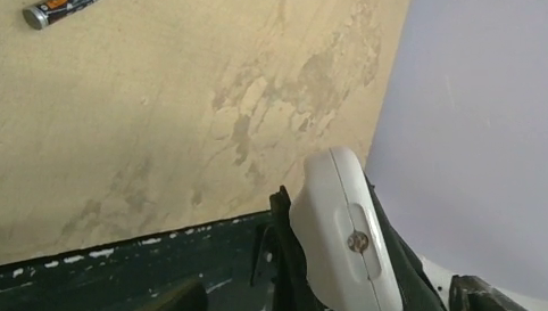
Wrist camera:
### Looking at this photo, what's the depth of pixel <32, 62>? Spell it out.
Twenty-seven centimetres.

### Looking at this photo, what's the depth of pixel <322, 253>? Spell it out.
Twelve centimetres.

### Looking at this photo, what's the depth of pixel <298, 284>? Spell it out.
Eighteen centimetres.

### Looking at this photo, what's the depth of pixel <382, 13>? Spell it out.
Sixty-eight centimetres.

